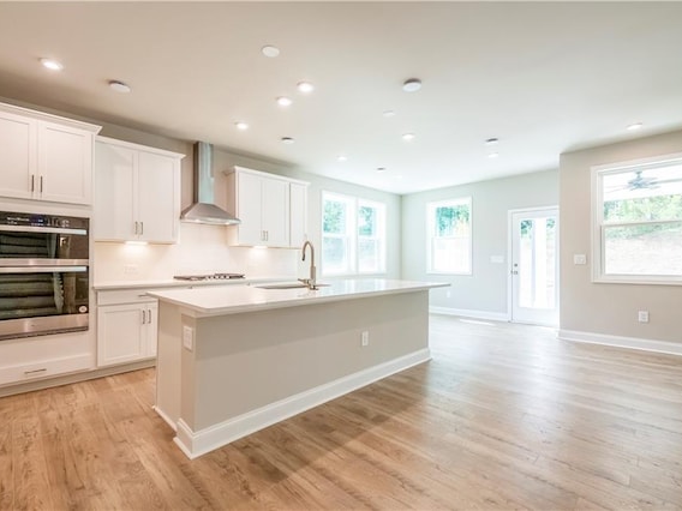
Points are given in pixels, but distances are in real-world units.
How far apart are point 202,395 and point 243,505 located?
67 centimetres

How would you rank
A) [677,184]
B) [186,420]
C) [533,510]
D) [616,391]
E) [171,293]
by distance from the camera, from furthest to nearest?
[677,184]
[616,391]
[171,293]
[186,420]
[533,510]

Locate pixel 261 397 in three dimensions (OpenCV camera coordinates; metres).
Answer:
(-0.56, 0.99, 2.35)

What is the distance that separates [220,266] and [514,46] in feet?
13.7

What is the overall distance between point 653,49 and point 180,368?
408 centimetres

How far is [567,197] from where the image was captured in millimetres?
5201

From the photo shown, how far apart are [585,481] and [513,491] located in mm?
430

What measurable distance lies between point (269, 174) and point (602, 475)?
4728 millimetres

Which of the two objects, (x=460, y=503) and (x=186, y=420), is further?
(x=186, y=420)

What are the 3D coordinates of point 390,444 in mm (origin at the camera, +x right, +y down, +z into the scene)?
(310, 1197, 2169)

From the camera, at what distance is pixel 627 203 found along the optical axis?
15.7ft

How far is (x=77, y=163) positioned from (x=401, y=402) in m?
3.65

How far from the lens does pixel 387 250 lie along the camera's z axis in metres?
7.88

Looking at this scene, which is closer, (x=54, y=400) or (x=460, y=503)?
(x=460, y=503)

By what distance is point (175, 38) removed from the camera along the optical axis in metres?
2.34

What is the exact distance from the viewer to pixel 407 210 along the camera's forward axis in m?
8.15

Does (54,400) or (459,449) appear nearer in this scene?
(459,449)

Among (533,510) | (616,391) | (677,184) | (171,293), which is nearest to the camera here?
(533,510)

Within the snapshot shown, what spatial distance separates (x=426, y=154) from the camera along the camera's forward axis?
512cm

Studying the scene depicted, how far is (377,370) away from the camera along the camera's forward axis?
10.9 feet

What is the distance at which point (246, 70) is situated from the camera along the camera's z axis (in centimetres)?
276

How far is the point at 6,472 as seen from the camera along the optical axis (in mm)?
1785

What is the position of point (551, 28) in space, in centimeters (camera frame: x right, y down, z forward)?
(139, -151, 233)
